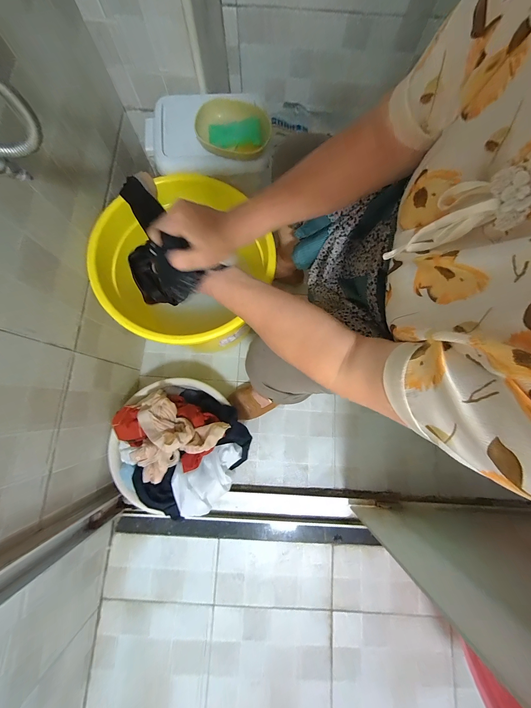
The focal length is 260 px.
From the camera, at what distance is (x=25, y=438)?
424 millimetres

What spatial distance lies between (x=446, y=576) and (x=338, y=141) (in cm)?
65.3

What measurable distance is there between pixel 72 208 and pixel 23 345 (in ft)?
0.909

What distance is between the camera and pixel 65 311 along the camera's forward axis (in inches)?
19.61

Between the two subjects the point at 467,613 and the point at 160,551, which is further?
the point at 160,551

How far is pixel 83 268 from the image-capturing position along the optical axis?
1.764 feet

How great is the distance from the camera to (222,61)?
31.30 inches

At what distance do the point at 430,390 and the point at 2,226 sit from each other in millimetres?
558

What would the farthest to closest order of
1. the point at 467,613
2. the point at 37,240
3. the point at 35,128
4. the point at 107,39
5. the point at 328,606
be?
the point at 328,606, the point at 107,39, the point at 37,240, the point at 467,613, the point at 35,128

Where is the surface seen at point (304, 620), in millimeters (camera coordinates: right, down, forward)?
(98, 675, 661)

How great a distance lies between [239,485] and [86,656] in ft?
1.714

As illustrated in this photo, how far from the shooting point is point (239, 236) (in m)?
0.341

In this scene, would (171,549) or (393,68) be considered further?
(393,68)

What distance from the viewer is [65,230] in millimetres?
487

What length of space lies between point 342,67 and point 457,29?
86.9 cm

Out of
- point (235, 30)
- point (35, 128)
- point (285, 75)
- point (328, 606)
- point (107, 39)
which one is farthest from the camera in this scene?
point (285, 75)

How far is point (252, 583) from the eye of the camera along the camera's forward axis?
67.1 cm

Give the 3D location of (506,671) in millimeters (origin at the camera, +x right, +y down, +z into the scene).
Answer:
(250, 328, 270)

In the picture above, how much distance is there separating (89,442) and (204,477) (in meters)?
0.270

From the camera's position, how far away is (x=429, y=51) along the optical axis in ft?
0.777

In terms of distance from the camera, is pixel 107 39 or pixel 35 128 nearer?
pixel 35 128

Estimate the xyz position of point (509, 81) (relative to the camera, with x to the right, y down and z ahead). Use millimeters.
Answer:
(177, -198, 190)

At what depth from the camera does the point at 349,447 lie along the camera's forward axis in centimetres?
76.9
